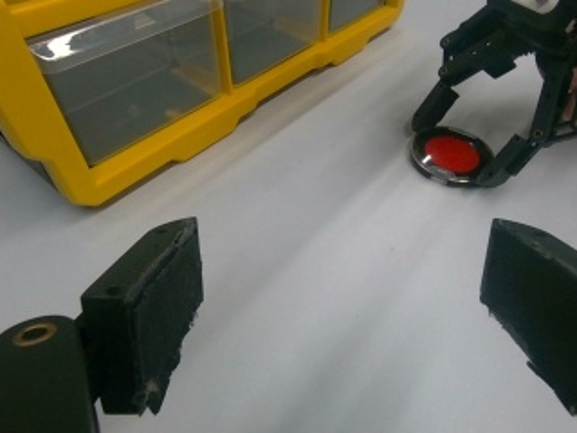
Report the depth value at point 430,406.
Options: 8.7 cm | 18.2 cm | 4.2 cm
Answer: 18.2 cm
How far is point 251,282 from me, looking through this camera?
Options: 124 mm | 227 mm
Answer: 227 mm
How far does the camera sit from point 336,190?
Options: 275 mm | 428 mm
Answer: 275 mm
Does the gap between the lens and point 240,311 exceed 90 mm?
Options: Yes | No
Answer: Yes
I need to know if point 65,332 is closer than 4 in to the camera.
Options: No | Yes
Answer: Yes
